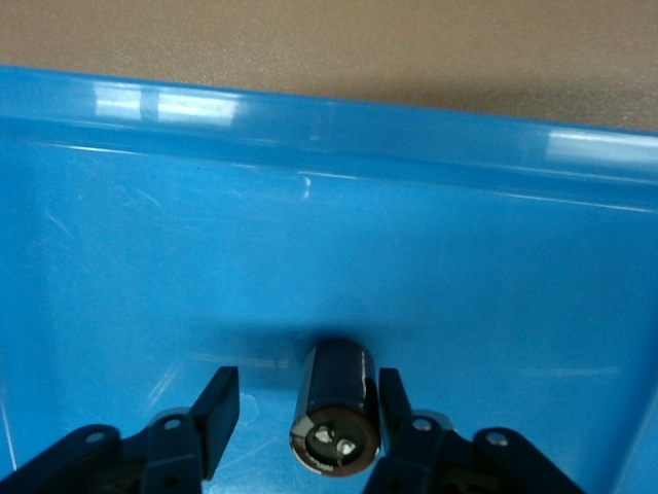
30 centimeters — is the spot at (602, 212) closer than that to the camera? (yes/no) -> Yes
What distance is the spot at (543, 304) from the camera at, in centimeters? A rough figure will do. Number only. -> 16
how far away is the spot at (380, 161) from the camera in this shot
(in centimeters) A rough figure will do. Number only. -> 13
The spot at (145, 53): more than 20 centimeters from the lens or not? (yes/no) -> No
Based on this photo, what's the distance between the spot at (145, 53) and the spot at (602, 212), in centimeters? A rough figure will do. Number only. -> 17
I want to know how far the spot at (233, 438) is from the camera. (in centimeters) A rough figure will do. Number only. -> 18
